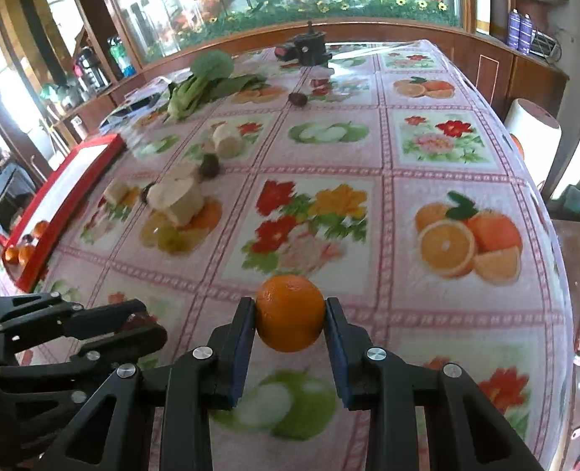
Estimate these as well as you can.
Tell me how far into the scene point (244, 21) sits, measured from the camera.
92.9 cm from the camera.
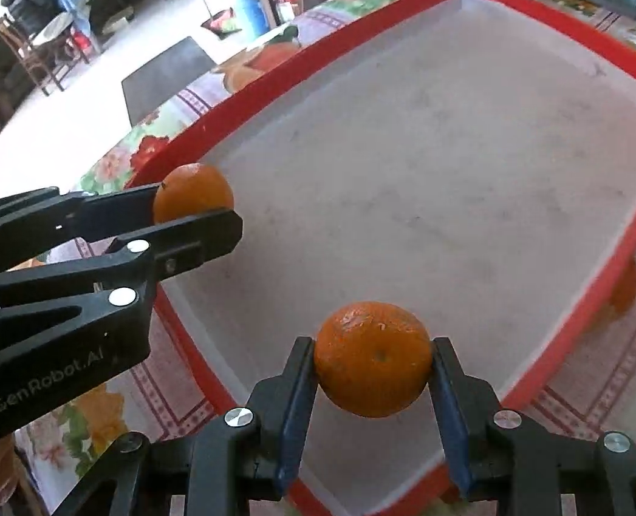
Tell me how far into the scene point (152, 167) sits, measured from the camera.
19.1 cm from the camera.
